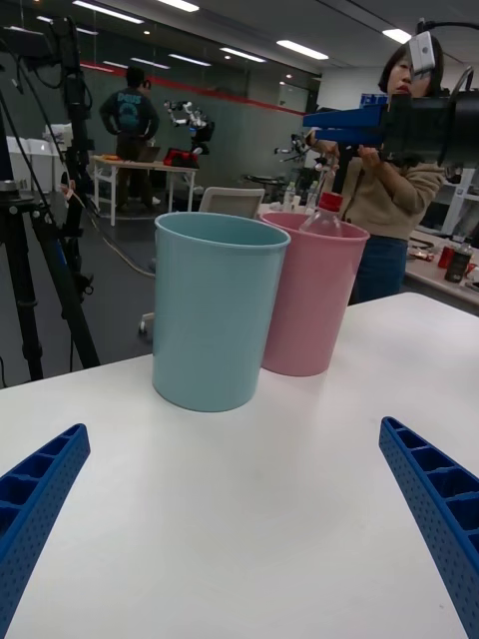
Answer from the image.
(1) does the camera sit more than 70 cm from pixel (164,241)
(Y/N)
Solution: N
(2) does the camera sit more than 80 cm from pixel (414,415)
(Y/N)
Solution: N
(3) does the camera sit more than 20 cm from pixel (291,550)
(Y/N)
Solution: Y
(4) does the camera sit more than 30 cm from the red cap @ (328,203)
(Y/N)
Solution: Y
